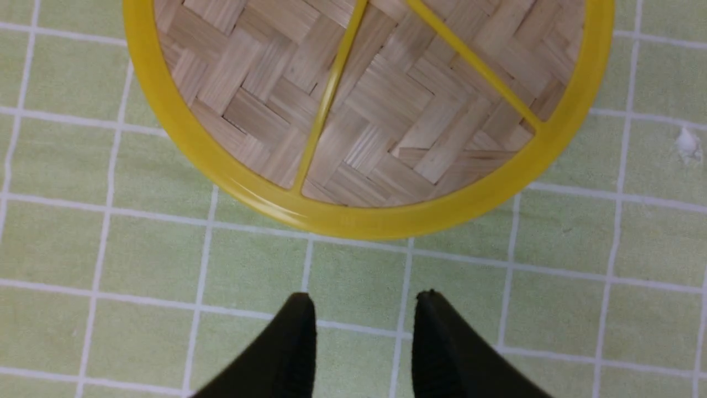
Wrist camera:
Measured from the camera, the spot at pixel (312, 173) is 0.218 m away.
The spot at pixel (312, 173) and the spot at pixel (68, 32) sit about 0.128 m from each other.
From the lens, the spot at pixel (538, 200) is about 0.239 m away.
The estimated depth of the spot at pixel (80, 72) from the camera is 0.227 m.
The estimated depth of the spot at pixel (199, 323) from the camera is 0.228 m.
Measured in 3D, the distance from the spot at pixel (80, 72) to the spot at pixel (199, 323) is 0.126 m.
The estimated depth of the spot at pixel (531, 160) from the camera is 0.225 m.
The spot at pixel (386, 131) is at a depth of 0.219 m.
